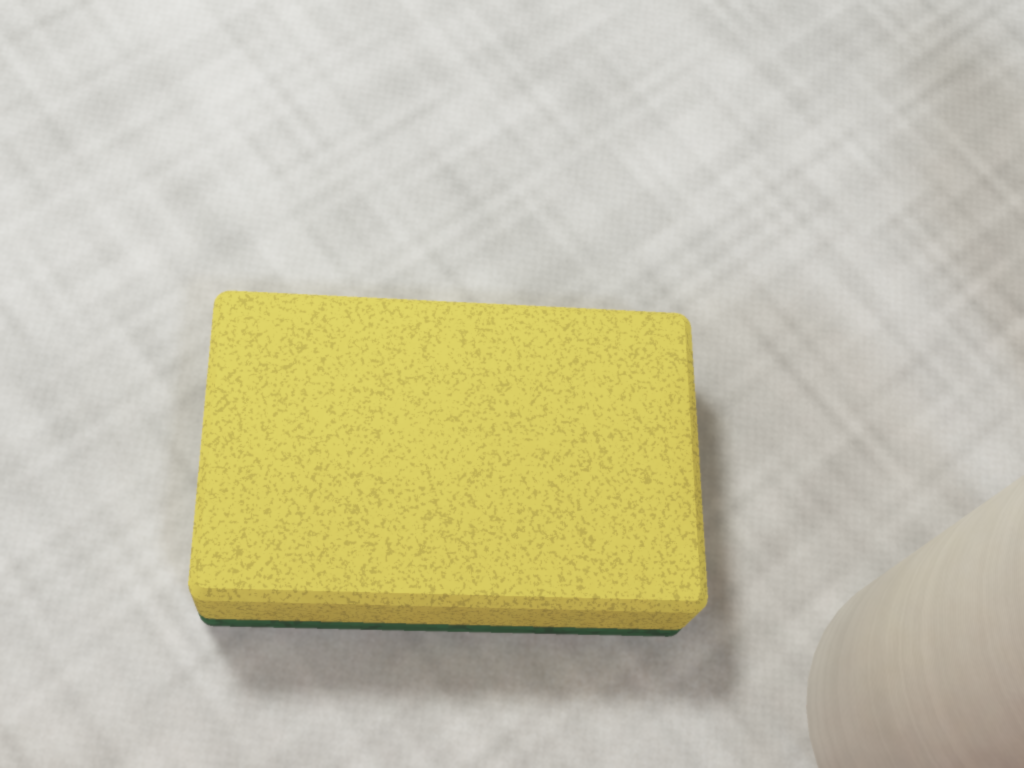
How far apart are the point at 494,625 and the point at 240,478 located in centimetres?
6.2

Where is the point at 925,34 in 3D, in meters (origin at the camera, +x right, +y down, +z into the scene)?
(0.113, -0.095, 0.369)

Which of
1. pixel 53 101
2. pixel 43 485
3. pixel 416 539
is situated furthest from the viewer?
pixel 53 101

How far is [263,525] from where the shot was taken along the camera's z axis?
0.268 m

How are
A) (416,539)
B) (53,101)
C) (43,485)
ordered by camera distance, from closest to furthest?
(416,539) → (43,485) → (53,101)

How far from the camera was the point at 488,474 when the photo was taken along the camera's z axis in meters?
0.278

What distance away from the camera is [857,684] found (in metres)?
0.264

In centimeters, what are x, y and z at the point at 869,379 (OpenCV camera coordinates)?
(8.6, -0.1, 32.6)

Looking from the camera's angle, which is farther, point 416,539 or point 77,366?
point 77,366

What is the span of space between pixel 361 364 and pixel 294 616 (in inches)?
2.11

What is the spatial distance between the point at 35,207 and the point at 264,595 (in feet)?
0.383

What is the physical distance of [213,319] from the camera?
0.286 metres

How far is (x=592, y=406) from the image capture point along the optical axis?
287mm

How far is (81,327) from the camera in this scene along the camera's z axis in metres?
0.307

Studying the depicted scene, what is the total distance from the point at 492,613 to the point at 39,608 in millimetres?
94

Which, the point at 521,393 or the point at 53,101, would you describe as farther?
the point at 53,101

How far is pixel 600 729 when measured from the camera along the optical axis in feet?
0.937

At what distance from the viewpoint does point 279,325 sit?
28.5 cm

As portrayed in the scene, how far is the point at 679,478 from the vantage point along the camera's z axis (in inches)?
11.13

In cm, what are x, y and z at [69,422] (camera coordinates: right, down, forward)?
(-9.7, 0.8, 29.8)

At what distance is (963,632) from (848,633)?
5.9 cm
